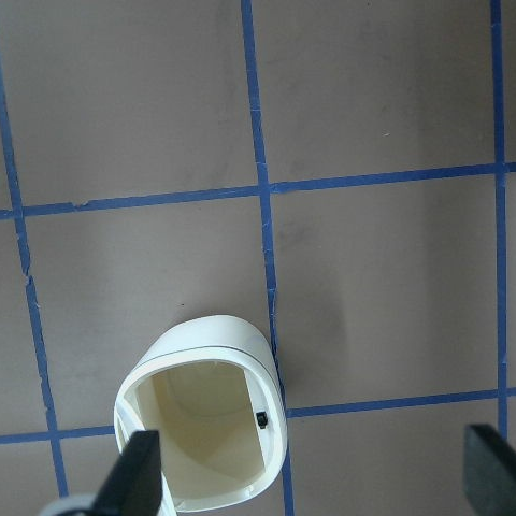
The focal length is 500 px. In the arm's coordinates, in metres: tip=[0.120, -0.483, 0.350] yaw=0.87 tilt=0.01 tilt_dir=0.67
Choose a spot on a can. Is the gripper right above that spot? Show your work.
Can: pixel (205, 339)
Where the gripper would land: (281, 282)
Error right in the picture ≈ -0.066 m
Error up in the picture ≈ -0.031 m
Picture right, in the arm's axes = (cos(yaw), sin(yaw)) = (cos(0.87), sin(0.87)) = (0.645, 0.764)
Picture up, in the arm's axes = (-sin(yaw), cos(yaw)) = (-0.764, 0.645)
Move = error right × picture right + error up × picture up = -0.066 × (0.645, 0.764) + (-0.031) × (-0.764, 0.645) = (-0.019, -0.070) m
New position = tip + move = (0.120, -0.483) + (-0.019, -0.070) = (0.101, -0.553) m
Length of the move = √((-0.019)² + (-0.070)²) = 0.073 m
Lined up (within 0.02 m)? 0.073 ≥ 0.02, so no
